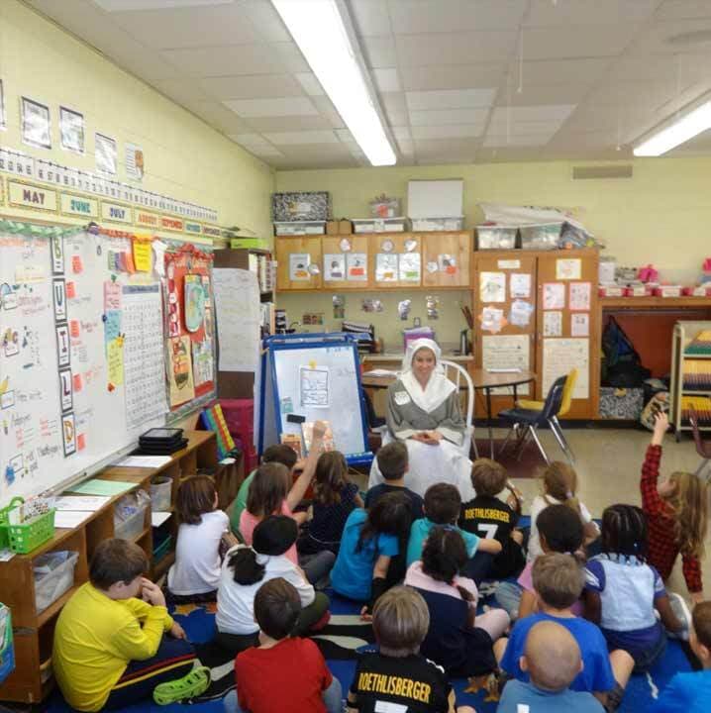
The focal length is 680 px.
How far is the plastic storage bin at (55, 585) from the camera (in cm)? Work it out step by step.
Edge pixels: (46, 553), (46, 609)
Physical size ~ 22.5 cm
Size in the image = 609 - 553 = 56 px
Distance from the camera = focal length * physical size / size in the image = 680 * 22.5 / 56 = 273.2 cm
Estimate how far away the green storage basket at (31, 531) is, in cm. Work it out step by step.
Edge pixels: (8, 542), (54, 525)
Physical size ~ 18.3 cm
Size in the image = sqrt((54 - 8)**2 + (542 - 525)**2) = 49 px
Distance from the camera = focal length * physical size / size in the image = 680 * 18.3 / 49 = 254.0 cm
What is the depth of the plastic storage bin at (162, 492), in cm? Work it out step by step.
Edge pixels: (162, 476), (160, 511)
Physical size ~ 20.4 cm
Size in the image = sqrt((162 - 160)**2 + (511 - 476)**2) = 35 px
Distance from the camera = focal length * physical size / size in the image = 680 * 20.4 / 35 = 396.3 cm
